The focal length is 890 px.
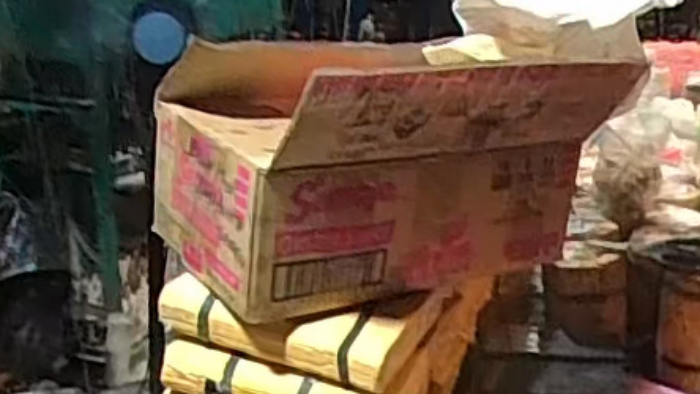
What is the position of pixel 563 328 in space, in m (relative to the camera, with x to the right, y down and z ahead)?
(0.249, 0.154, 1.036)

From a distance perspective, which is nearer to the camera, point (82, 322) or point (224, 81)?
point (224, 81)

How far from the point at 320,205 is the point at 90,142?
174.0cm

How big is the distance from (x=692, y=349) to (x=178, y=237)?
23.09 inches

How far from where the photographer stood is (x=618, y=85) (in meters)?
0.788

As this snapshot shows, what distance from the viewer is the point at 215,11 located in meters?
2.145

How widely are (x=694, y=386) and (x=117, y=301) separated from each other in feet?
6.397

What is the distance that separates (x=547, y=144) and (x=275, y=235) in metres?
0.272

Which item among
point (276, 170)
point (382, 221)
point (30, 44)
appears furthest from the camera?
point (30, 44)

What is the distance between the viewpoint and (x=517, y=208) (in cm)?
82.3

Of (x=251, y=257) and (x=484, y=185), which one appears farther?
(x=484, y=185)

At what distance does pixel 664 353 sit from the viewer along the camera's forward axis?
100.3 cm

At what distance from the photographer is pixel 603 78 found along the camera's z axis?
76.9 cm

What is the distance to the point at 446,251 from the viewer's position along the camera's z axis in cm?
78.4

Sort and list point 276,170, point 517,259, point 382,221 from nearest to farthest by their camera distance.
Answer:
point 276,170
point 382,221
point 517,259

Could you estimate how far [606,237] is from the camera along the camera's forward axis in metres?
1.103

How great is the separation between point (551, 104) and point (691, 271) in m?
0.339

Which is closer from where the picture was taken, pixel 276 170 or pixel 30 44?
pixel 276 170

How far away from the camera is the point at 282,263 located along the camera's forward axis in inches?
27.68

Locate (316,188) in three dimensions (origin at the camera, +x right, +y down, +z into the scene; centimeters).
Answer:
(-2.6, -0.7, 69.0)

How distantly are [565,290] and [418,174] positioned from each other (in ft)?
1.251

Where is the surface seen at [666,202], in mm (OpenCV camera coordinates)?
(423, 7, 1191)

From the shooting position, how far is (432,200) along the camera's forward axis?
0.761 metres
